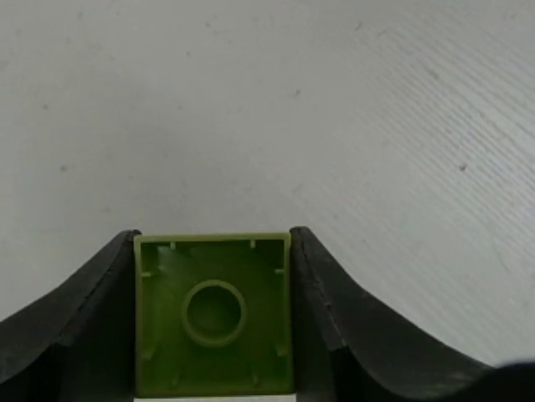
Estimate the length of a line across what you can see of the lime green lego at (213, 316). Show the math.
True size ≈ 3.1 cm
Opposite edges: (211, 236), (215, 395)
Size in the image = √((215 − 211)² + (395 − 236)²) = 159 px
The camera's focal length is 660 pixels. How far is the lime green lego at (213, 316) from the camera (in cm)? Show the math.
Depth = focal length × true size ÷ size in the image = 660 × 3.1 ÷ 159 = 12.9 cm
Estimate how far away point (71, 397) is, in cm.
8.2
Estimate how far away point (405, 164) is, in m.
0.319
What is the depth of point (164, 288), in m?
0.130
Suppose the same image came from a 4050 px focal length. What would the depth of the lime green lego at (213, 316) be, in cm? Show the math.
Depth = focal length × true size ÷ size in the image = 4050 × 3.1 ÷ 159 = 79.0 cm
